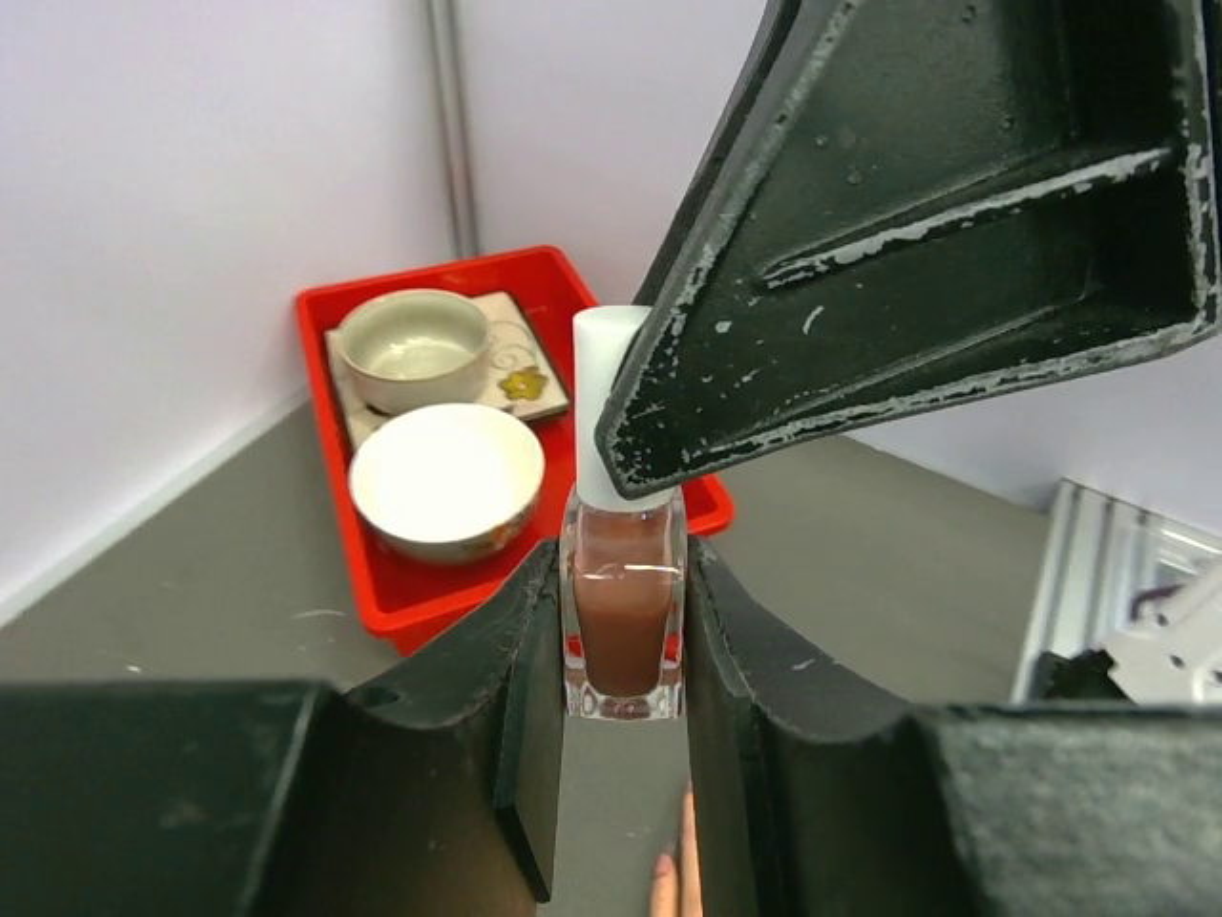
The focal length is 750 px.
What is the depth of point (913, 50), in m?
0.088
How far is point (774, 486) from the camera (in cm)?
71.9
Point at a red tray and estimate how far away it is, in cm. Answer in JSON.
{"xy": [545, 281], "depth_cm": 86.5}
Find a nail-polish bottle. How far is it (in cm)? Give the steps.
Position in the image: (621, 545)
Endpoints: (566, 512), (684, 512)
Apparent size = 684 - 566 = 118 px
Real size ≈ 1.9 cm
Depth = focal length · real size / apparent size = 750 · 1.9 / 118 = 12.1 cm
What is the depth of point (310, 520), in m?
0.667
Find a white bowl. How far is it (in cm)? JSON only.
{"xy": [447, 478], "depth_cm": 64.2}
